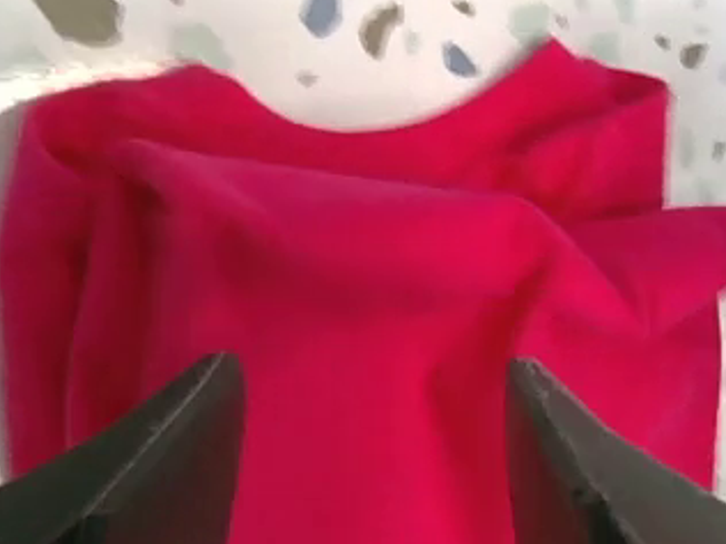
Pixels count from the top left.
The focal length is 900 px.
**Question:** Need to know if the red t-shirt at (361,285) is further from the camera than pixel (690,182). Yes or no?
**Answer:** no

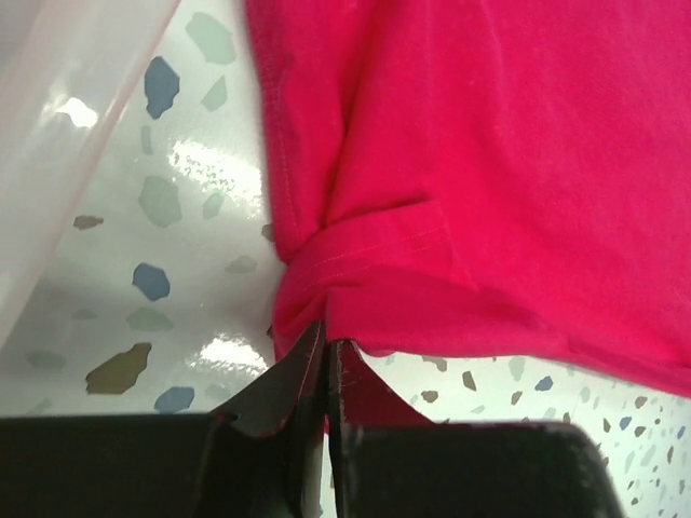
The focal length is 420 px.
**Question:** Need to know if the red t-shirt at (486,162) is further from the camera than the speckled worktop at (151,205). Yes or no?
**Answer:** yes

